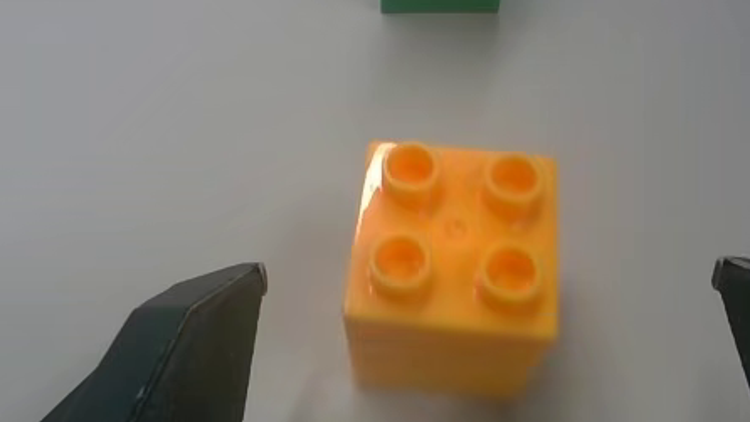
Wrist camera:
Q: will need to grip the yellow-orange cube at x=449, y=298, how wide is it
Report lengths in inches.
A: ~1.2 in
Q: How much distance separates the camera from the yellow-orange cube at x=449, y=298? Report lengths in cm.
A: ~9.2 cm
